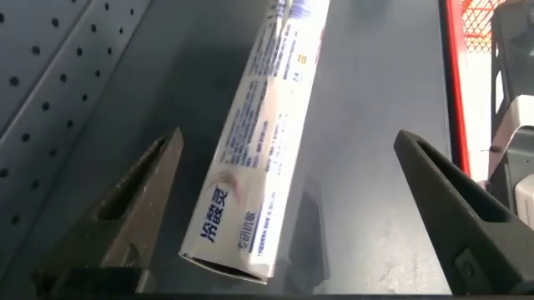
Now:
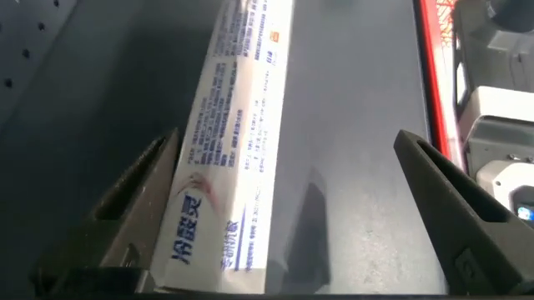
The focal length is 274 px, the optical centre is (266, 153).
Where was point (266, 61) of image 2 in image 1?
[293, 80]
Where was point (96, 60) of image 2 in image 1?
[151, 76]
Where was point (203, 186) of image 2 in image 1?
[230, 181]
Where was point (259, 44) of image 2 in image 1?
[288, 66]
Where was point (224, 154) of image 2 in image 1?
[250, 157]
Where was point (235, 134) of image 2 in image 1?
[260, 141]
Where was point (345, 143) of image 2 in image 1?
[365, 154]
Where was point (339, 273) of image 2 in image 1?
[351, 273]
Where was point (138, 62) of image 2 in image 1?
[184, 78]
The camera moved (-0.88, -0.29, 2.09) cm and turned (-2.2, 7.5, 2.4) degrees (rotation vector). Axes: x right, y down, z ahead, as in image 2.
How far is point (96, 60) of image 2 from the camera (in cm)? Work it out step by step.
Match in image 1: (151, 76)
Lens distortion: small
Without the rotation = (151, 76) rotated by (2.2, -7.5, -2.4) degrees = (101, 65)
Disparity in x = 101 − 96 = 5 px, too small to triangulate
Depth by eye ≈ 19.7 cm
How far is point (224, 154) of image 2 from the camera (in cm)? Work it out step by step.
Match in image 1: (250, 157)
Lens distortion: small
Without the rotation = (250, 157) rotated by (2.2, -7.5, -2.4) degrees = (213, 148)
Disparity in x = 213 − 224 = -11 px
Pixels from centre = 213 − 266 = -53 px
Depth = (focal length × move right − pixels from centre × move ahead) ÷ disparity = (274 × (-0.88) − (-53) × 2.09) ÷ (-11) = (-241.12 − (-110.77)) ÷ (-11) = -130.35 ÷ (-11) = 11.8 cm
